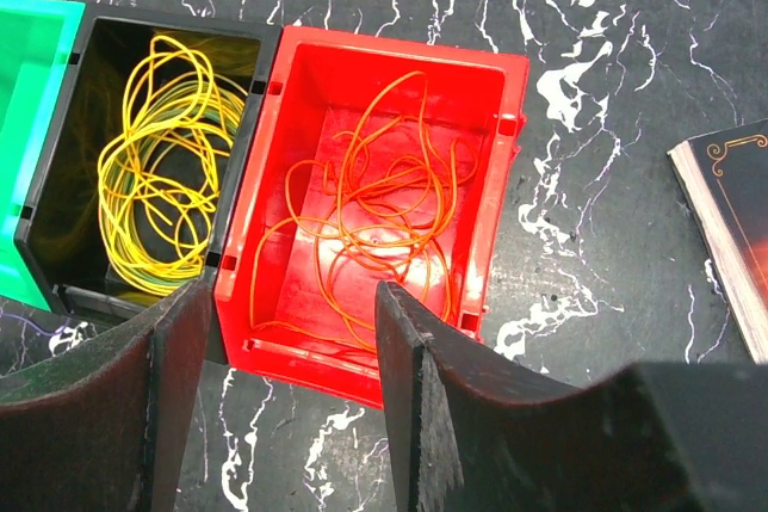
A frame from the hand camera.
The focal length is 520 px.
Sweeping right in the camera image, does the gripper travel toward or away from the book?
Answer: toward
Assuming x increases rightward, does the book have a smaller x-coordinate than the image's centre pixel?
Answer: no
